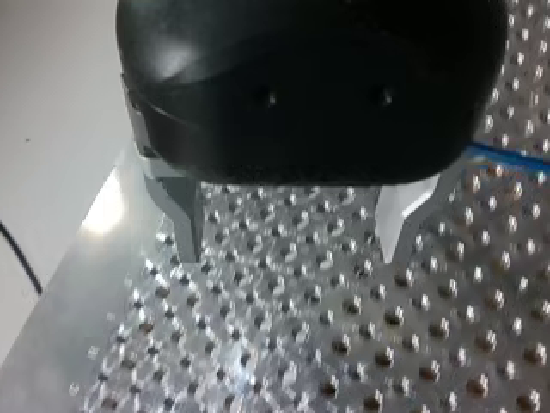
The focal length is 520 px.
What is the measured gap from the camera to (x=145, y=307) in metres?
0.279

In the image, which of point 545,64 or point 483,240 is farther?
point 545,64

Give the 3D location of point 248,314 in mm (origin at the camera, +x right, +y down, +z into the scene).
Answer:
(-14, 55, 265)

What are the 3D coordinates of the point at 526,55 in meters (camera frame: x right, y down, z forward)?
(0.146, -0.087, 0.314)

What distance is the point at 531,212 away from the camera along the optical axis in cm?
26.2

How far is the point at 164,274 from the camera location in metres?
0.287

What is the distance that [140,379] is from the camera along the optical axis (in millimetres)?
259

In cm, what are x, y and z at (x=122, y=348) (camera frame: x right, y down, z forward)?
(-7.9, 7.4, 26.9)

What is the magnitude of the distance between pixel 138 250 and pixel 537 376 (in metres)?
0.208

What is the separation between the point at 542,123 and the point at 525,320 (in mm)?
113

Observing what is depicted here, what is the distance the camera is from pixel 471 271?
0.253 m

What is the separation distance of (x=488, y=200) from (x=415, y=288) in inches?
2.40

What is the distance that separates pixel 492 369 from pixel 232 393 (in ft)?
0.382

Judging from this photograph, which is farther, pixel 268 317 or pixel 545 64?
pixel 545 64

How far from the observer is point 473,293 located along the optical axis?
24.8 centimetres

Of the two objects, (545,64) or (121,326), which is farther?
(545,64)

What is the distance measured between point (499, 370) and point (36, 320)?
0.777 ft

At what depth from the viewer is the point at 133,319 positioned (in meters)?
0.276

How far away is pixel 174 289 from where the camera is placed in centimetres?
28.1

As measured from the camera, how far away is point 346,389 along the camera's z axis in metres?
0.238

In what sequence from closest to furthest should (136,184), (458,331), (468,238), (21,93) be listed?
(458,331) < (468,238) < (136,184) < (21,93)

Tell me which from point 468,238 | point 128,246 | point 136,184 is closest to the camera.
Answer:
point 468,238

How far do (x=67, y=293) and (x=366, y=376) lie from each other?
17.0 cm
